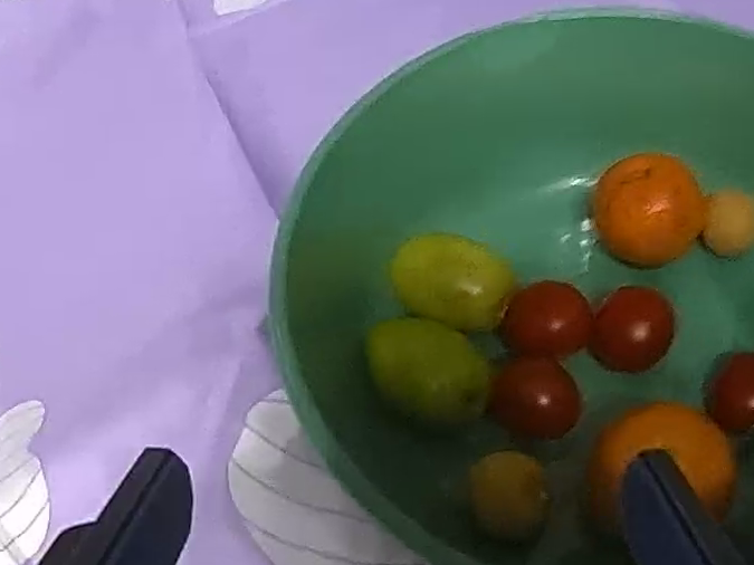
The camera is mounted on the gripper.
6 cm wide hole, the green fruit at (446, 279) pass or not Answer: yes
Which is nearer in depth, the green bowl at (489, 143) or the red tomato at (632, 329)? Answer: red tomato
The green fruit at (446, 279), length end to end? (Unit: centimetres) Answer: 4.3
